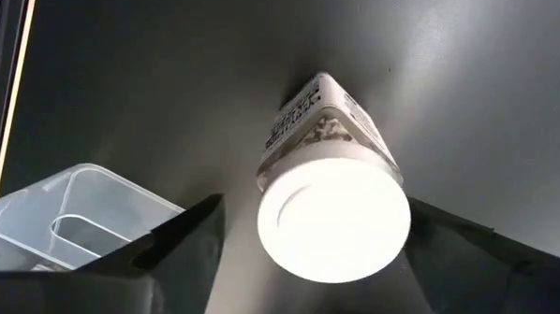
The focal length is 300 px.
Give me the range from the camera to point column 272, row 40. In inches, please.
7.0 in
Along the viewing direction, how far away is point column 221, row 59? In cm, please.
18.4 cm
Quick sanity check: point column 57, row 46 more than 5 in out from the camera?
yes
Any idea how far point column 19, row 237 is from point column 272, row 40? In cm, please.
16.9 cm
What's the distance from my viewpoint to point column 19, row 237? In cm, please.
15.1 cm
